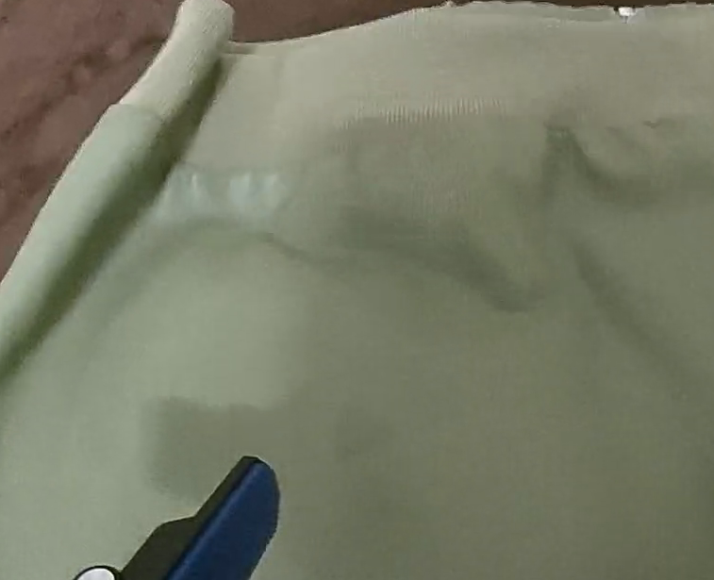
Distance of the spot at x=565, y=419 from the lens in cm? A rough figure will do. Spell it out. Fifteen centimetres.
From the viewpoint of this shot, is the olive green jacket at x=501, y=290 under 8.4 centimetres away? Nope.
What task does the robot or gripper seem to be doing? Handling or folding a garment
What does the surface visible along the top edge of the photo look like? It is a brown surface with a slightly mottled look.
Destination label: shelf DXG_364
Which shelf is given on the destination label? The destination label gives shelf DXG_364.
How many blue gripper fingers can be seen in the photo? One
